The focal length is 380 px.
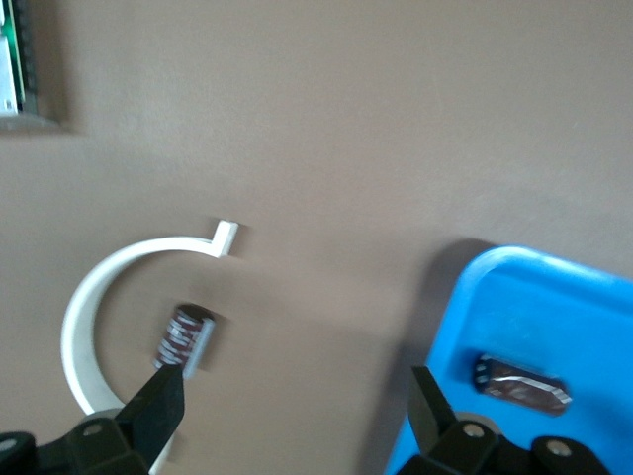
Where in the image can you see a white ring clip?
[99,287]

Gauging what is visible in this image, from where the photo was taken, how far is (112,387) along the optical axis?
11.75 inches

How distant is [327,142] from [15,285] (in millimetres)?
259

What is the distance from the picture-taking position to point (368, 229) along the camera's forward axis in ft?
0.938

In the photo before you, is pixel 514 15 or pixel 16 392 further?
pixel 16 392

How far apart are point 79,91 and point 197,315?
18.1cm

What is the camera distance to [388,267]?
0.950 ft

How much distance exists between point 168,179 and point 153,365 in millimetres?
144

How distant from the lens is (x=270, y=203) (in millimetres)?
283

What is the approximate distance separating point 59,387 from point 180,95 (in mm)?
244

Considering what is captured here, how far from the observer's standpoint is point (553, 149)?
0.280m

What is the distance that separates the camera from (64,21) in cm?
26.6

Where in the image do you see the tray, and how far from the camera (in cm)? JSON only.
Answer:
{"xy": [554, 308], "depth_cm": 29.3}

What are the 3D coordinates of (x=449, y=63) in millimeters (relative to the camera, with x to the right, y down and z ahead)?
(93, -127, 272)

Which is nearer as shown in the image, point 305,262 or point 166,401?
point 166,401

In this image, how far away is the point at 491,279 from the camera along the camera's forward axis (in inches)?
11.39

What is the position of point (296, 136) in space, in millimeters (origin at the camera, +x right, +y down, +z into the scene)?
(-17, -76, 278)

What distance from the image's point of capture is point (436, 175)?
0.924ft
